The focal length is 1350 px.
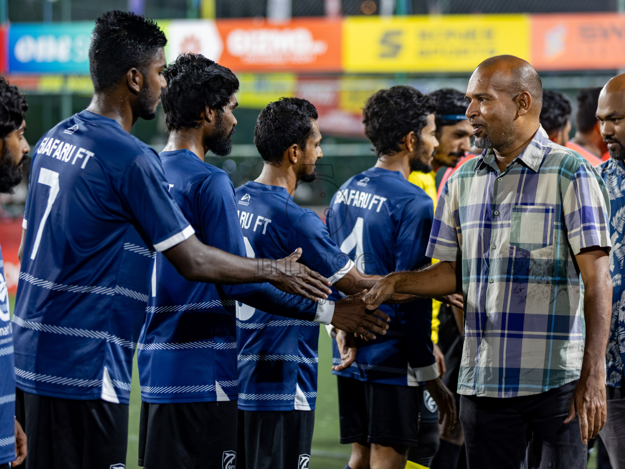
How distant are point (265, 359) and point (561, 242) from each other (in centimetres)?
176

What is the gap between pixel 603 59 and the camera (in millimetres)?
25235

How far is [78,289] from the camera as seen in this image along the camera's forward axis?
4.73m

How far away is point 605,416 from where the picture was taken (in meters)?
5.04

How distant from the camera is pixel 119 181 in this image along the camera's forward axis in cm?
474

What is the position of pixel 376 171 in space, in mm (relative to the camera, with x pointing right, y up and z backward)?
(365, 356, -7692)

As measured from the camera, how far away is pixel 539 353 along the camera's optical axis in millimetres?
5231

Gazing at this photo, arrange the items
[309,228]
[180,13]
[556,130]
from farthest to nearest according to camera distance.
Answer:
[180,13] → [556,130] → [309,228]

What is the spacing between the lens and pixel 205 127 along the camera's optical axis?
237 inches

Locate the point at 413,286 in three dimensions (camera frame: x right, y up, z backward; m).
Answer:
(0.45, -0.23, -6.04)

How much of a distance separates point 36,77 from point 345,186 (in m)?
22.4

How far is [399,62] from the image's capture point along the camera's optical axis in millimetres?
26861

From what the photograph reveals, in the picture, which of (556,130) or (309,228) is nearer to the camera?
(309,228)

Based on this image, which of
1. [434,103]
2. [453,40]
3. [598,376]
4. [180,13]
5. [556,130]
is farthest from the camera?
[180,13]

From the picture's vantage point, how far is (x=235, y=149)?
93.9 feet

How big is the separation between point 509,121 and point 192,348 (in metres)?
1.60

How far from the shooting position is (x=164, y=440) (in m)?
5.50

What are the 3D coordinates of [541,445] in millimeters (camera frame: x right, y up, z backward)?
(909, -837, -5348)

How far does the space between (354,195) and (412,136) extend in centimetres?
56

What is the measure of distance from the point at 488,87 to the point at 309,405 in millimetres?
1791

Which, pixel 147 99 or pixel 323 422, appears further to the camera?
pixel 323 422

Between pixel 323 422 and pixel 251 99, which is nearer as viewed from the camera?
pixel 323 422

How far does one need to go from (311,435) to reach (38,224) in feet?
7.06
